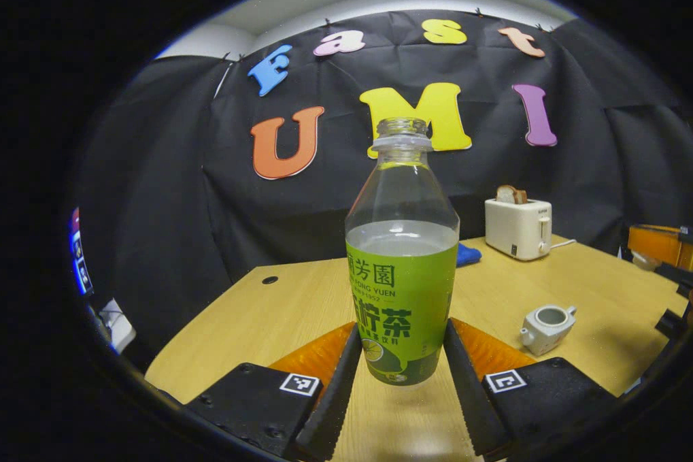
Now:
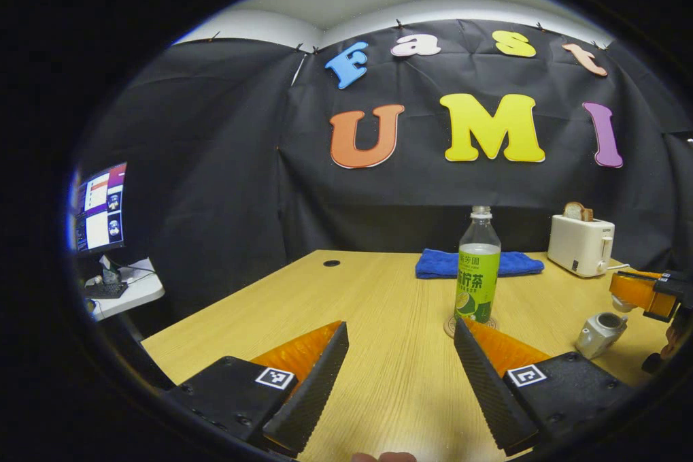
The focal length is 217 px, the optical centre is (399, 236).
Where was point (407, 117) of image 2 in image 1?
[327, 118]
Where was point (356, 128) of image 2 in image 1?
[276, 136]
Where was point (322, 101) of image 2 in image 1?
[243, 111]
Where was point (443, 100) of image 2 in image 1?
[363, 96]
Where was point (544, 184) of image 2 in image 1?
[473, 170]
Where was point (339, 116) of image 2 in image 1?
[259, 125]
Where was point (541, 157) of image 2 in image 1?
[467, 144]
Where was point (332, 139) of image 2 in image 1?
[253, 150]
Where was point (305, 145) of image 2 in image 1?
[230, 160]
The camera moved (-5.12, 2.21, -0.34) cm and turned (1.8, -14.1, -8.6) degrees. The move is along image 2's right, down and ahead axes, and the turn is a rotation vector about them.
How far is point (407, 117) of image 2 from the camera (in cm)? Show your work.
Match in image 1: (327, 118)
Lens distortion: too large to triangulate
Estimated depth: about 66.6 cm
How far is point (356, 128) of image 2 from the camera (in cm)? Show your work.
Match in image 1: (276, 136)
Lens distortion: too large to triangulate
Estimated depth: about 71.4 cm
